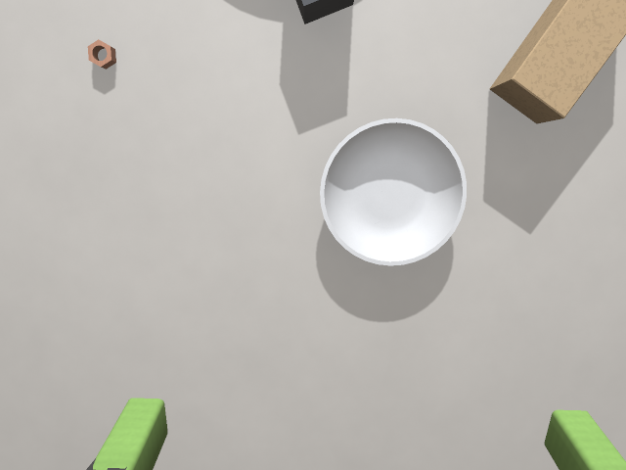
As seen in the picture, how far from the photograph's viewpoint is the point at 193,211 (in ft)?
1.123

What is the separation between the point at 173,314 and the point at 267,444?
13.1 cm

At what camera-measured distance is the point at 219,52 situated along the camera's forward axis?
32.6 centimetres

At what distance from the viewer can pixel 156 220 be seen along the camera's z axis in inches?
13.52

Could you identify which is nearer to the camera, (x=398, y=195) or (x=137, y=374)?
(x=398, y=195)

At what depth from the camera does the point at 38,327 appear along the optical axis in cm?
35.5

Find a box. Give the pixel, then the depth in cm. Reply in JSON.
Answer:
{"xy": [561, 57], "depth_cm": 29.0}

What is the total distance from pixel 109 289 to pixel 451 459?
0.309 meters

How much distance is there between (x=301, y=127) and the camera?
334mm

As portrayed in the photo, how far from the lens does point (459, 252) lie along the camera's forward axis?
0.347 meters

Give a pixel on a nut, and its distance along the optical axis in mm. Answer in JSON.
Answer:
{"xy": [95, 51], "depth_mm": 321}

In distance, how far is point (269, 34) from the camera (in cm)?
32.4

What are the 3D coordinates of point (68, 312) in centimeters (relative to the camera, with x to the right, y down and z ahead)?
(-19.1, 6.1, 35.4)

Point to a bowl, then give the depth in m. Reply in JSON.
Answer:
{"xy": [393, 192], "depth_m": 0.337}

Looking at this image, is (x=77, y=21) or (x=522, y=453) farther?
(x=522, y=453)

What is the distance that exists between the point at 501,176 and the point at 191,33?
25.0 centimetres

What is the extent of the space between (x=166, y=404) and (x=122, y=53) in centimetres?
27.2

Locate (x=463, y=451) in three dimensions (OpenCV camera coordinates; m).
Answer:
(0.124, 0.178, 0.371)

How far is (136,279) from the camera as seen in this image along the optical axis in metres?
0.350

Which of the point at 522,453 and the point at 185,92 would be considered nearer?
the point at 185,92
